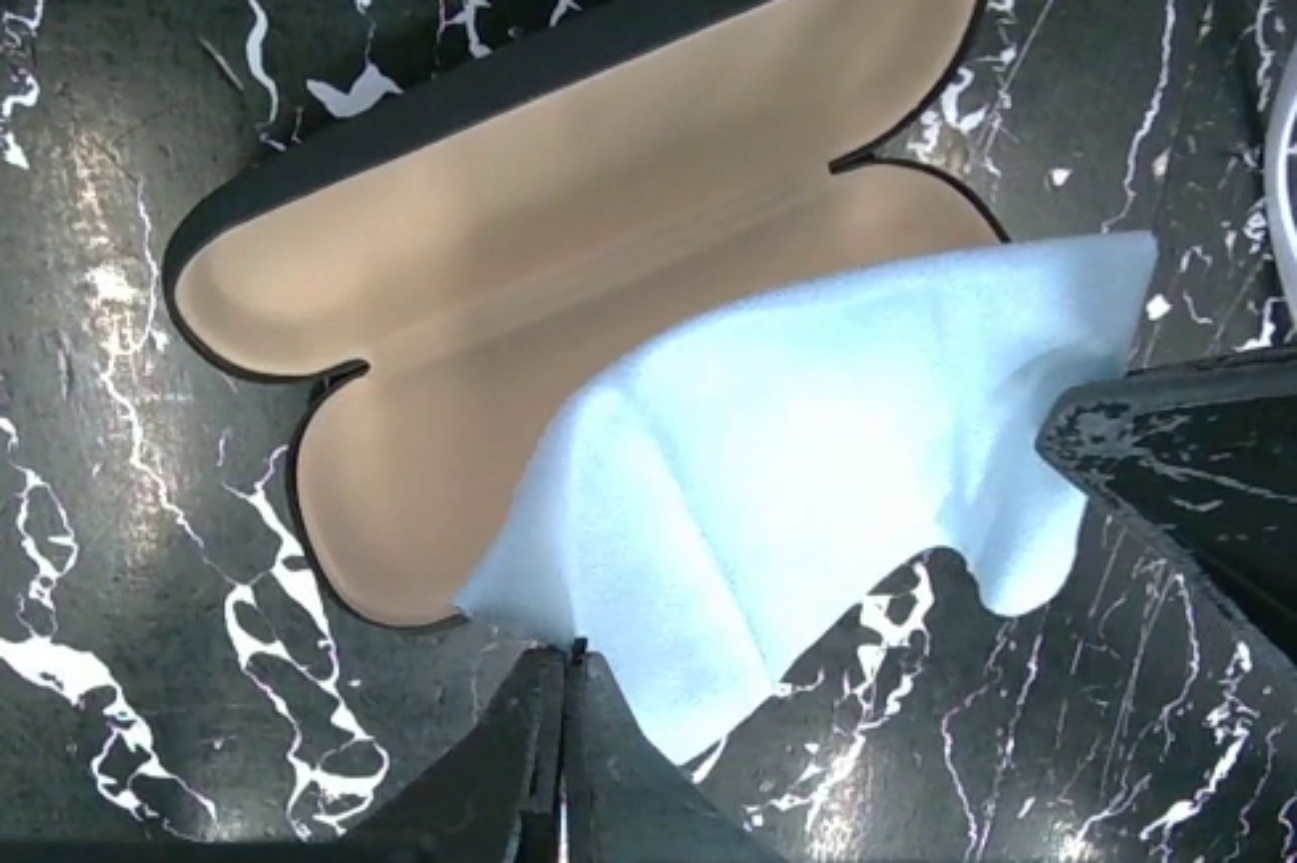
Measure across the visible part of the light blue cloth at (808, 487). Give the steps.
Physical size ≈ 10.5 cm
Edges: (503, 621), (1127, 348)
Size in pixels = √((1127 - 503)² + (621 - 348)²) = 681 px
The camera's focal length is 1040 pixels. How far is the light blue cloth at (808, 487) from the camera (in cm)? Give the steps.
Depth = focal length × physical size / size in pixels = 1040 × 10.5 / 681 = 16.0 cm
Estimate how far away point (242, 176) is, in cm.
20.3
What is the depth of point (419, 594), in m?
0.21
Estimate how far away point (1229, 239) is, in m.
0.26
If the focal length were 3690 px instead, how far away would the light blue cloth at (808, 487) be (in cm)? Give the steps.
Depth = focal length × physical size / size in pixels = 3690 × 10.5 / 681 = 56.9 cm
